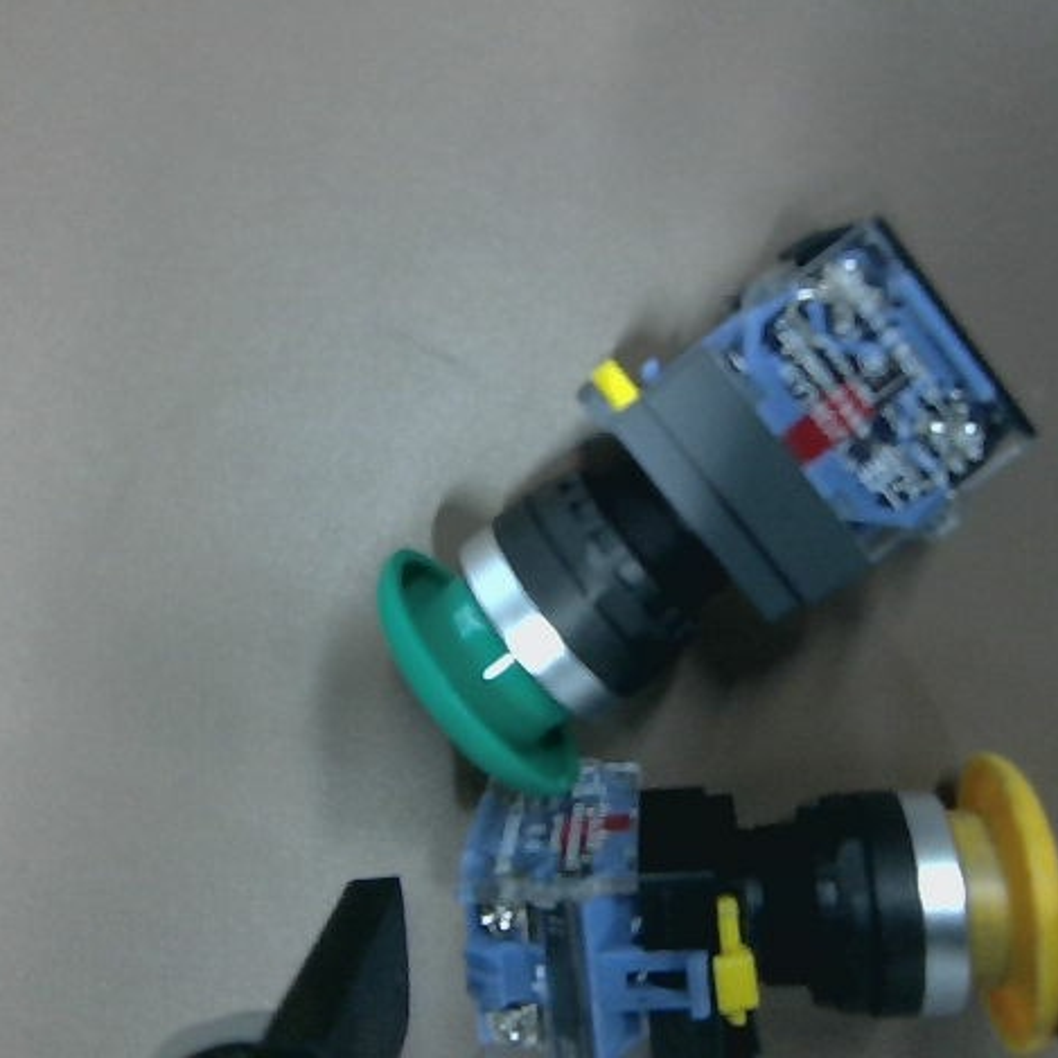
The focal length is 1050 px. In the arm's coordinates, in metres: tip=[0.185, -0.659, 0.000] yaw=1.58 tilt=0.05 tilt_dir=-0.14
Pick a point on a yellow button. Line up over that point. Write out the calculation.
Yellow button: pixel (788, 923)
Where the gripper would land: (716, 895)
Gap right in the image ≈ 0.007 m
Gap up in the image ≈ 0.011 m, after correcting for the viewing angle (in raw pixels, the point is below the landing spot)
Image right, in the arm's axes = (cos(yaw), sin(yaw)) = (cos(1.58), sin(1.58)) = (-0.009, 1.000)
Image up, in the arm's axes = (-sin(yaw), cos(yaw)) = (-1.000, -0.009)
Move = gap right × image right + gap up × image up = 0.007 × (-0.009, 1.000) + 0.011 × (-1.000, -0.009) = (-0.011, 0.007) m
Target = tip + move = (0.185, -0.659) + (-0.011, 0.007) = (0.174, -0.652) m
Length of the move = √((-0.011)² + 0.007²) = 0.013 m
Lined up before the move (within 0.02 m)? 0.013 < 0.02, so yes
